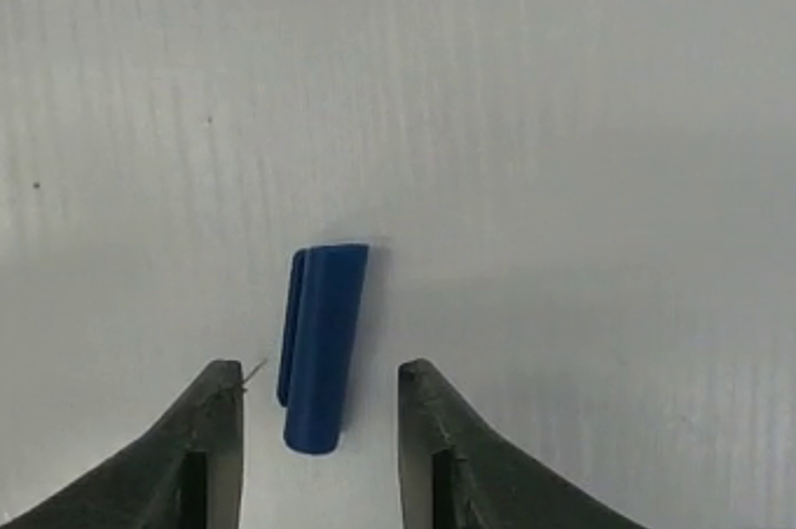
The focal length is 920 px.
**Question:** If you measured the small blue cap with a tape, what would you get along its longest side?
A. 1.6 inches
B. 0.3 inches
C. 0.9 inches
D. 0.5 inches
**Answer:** A. 1.6 inches

